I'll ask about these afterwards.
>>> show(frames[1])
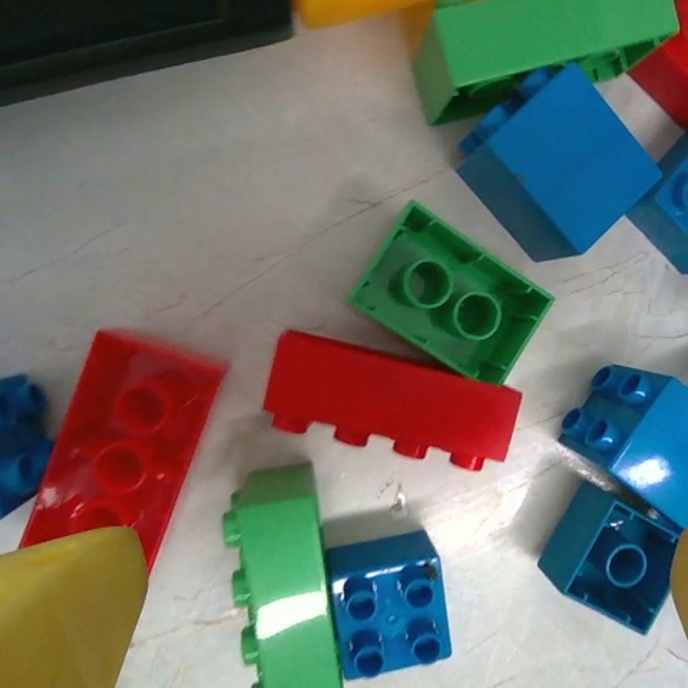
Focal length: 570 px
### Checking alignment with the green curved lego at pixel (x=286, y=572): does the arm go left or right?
Left

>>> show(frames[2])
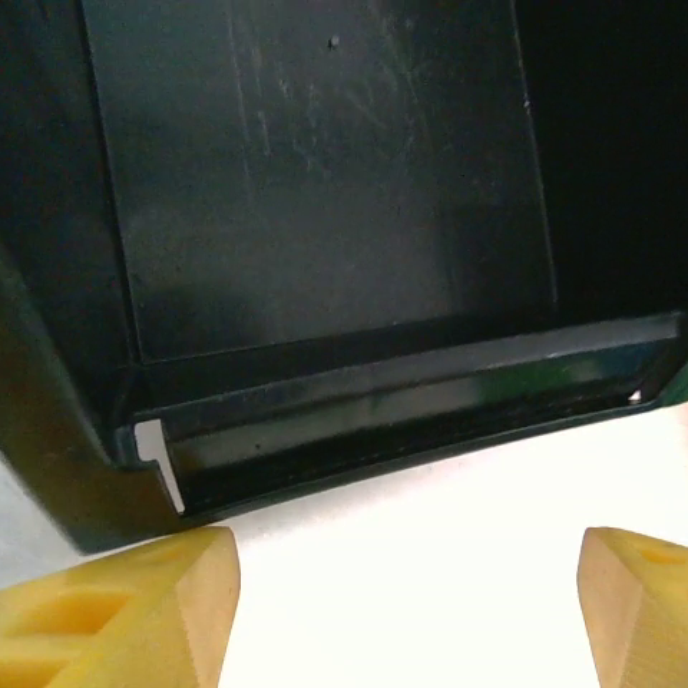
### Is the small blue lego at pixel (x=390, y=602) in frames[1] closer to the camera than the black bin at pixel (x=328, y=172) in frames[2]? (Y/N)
N

